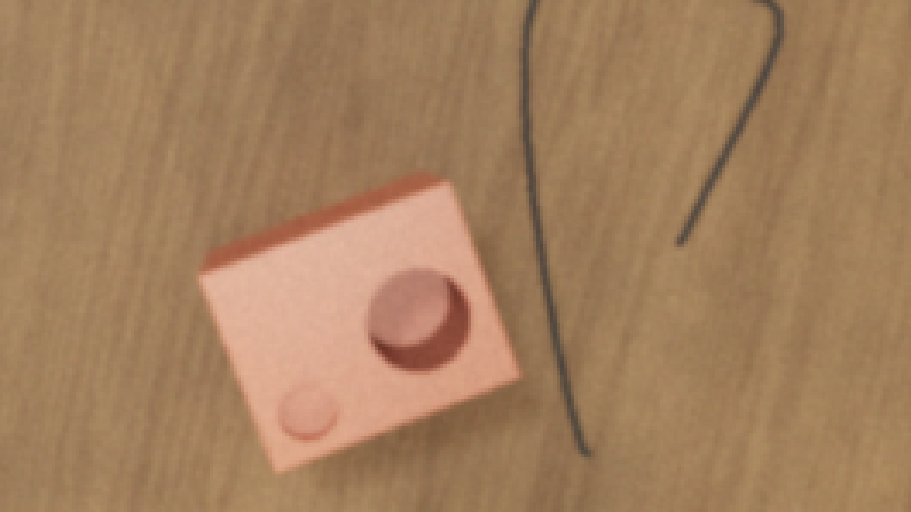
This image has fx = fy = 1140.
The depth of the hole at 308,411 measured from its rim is 6 millimeters.
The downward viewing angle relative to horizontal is 78 degrees.
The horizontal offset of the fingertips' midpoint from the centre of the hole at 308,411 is 29 millimeters.
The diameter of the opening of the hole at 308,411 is 18 millimeters.
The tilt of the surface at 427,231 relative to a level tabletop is 0 degrees.
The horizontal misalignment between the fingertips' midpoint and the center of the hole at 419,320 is 33 millimeters.
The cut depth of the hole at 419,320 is 42 millimeters.
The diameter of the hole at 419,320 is 33 millimeters.
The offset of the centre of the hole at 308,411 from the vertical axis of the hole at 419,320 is 44 millimeters.
